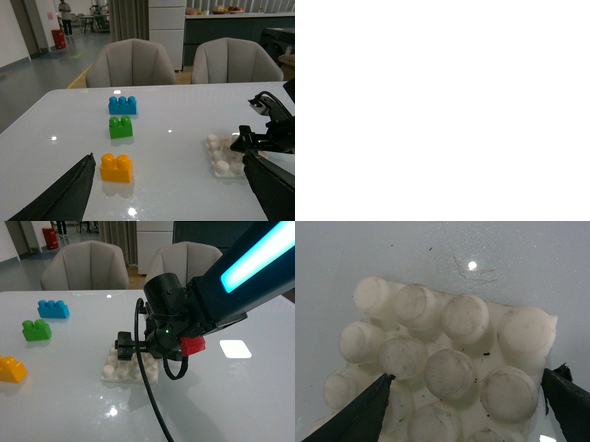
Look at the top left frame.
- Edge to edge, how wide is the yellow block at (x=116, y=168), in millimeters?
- Just about 69 mm.
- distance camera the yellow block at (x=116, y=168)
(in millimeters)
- 381 mm.
